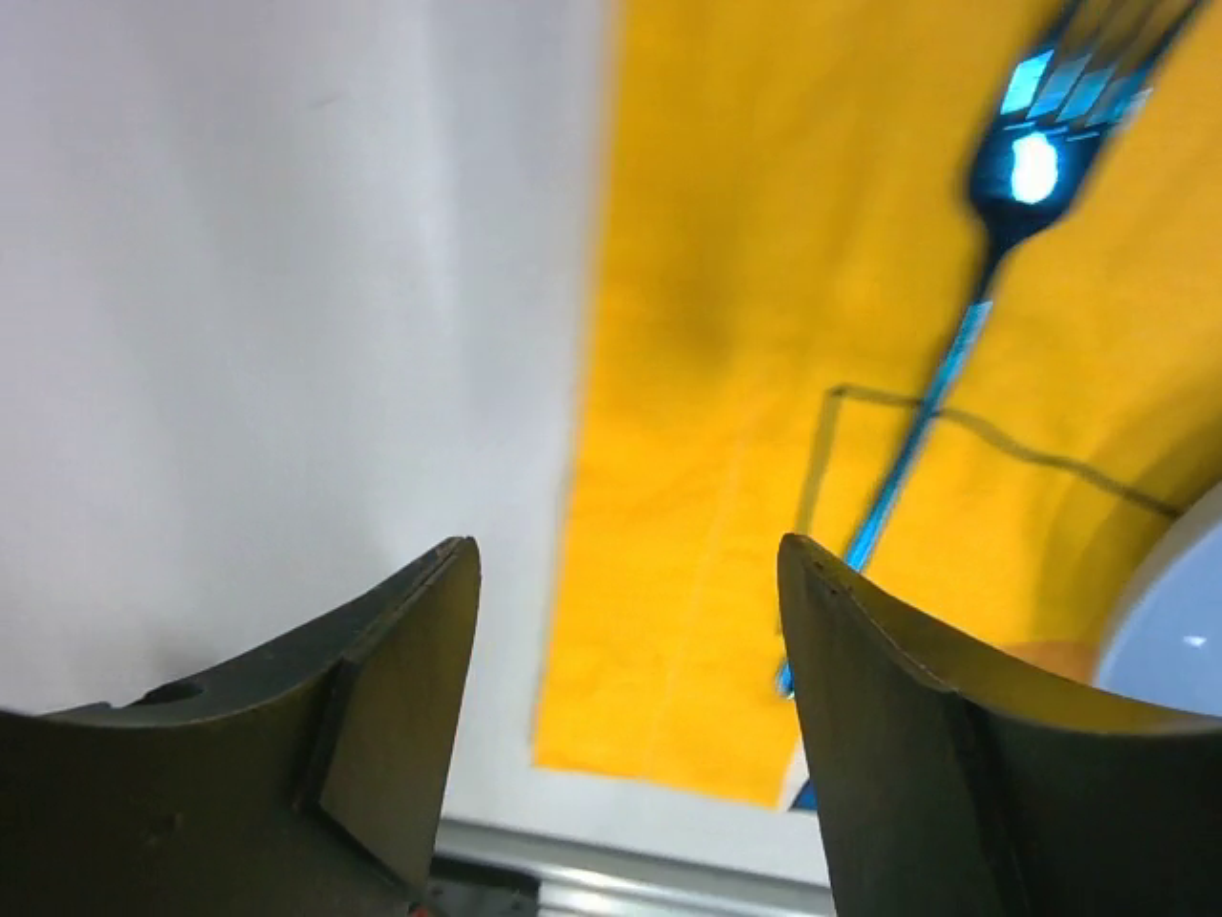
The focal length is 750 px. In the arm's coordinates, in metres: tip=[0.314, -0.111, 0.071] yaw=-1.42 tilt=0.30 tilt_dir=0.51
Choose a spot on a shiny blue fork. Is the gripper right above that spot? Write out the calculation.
Shiny blue fork: at (1075, 86)
Spot straight below the gripper: (648, 426)
Gap right in the image ≈ 0.078 m
Gap up in the image ≈ 0.079 m
Image right, in the arm's axes = (cos(yaw), sin(yaw)) = (cos(-1.42), sin(-1.42)) = (0.150, -0.989)
Image up, in the arm's axes = (-sin(yaw), cos(yaw)) = (0.989, 0.150)
Move = gap right × image right + gap up × image up = 0.078 × (0.150, -0.989) + 0.079 × (0.989, 0.150) = (0.090, -0.065) m
Target = tip + move = (0.314, -0.111) + (0.090, -0.065) = (0.404, -0.176) m
Distance to move = √(0.090² + (-0.065)²) = 0.111 m
Lined up (within 0.02 m)? 0.111 ≥ 0.02, so no
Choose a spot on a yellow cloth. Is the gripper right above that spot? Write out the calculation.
Yellow cloth: at (791, 234)
Spot straight below the gripper: (648, 426)
Gap right in the image ≈ 0.030 m
Gap up in the image ≈ 0.051 m
Image right, in the arm's axes = (cos(yaw), sin(yaw)) = (cos(-1.42), sin(-1.42)) = (0.150, -0.989)
Image up, in the arm's axes = (-sin(yaw), cos(yaw)) = (0.989, 0.150)
Move = gap right × image right + gap up × image up = 0.030 × (0.150, -0.989) + 0.051 × (0.989, 0.150) = (0.055, -0.022) m
Target = tip + move = (0.314, -0.111) + (0.055, -0.022) = (0.369, -0.133) m
Distance to move = √(0.055² + (-0.022)²) = 0.059 m
Lined up (within 0.02 m)? 0.059 ≥ 0.02, so no
